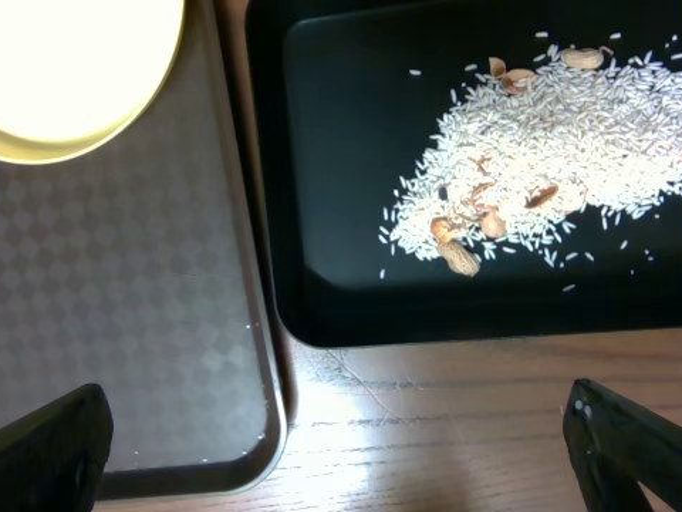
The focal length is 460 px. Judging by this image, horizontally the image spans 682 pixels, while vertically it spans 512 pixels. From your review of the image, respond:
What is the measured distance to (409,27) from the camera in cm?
25.0

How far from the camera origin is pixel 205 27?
0.258 m

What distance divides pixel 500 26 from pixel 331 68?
0.304 feet

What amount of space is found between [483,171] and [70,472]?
0.231 m

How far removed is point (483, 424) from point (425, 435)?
0.035 metres

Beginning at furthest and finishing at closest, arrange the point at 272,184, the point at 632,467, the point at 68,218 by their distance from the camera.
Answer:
the point at 68,218 → the point at 272,184 → the point at 632,467

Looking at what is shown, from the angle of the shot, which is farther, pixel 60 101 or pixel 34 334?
pixel 34 334

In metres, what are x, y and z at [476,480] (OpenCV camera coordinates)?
(0.083, 0.137, 0.283)

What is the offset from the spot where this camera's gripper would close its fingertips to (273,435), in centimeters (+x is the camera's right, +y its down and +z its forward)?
(-3.9, 7.7, 19.0)

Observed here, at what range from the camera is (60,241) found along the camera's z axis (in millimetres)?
283

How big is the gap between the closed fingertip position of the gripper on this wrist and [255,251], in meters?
0.186

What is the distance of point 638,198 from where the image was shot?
0.250 metres

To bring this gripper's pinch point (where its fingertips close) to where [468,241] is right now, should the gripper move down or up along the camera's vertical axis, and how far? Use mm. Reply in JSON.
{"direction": "up", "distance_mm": 43}

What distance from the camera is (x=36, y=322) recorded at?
11.50 inches

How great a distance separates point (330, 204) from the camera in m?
0.267

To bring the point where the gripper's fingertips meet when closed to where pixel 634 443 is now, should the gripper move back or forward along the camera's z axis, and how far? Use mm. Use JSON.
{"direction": "back", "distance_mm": 21}

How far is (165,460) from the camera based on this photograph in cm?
29.7

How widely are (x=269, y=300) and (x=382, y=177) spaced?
3.90 inches

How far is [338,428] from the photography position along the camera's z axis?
0.286 m

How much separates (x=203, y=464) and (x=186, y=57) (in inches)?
9.89

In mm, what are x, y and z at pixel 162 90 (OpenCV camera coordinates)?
(-104, -97, 265)

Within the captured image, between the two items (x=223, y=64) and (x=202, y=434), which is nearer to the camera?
(x=223, y=64)

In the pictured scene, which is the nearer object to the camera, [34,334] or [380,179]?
[380,179]

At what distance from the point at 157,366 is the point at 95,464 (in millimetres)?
211

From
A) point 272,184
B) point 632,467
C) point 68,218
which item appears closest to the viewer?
point 632,467

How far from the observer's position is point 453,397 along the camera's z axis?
0.910ft

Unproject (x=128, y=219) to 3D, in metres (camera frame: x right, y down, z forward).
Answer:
(-0.130, -0.022, 0.278)
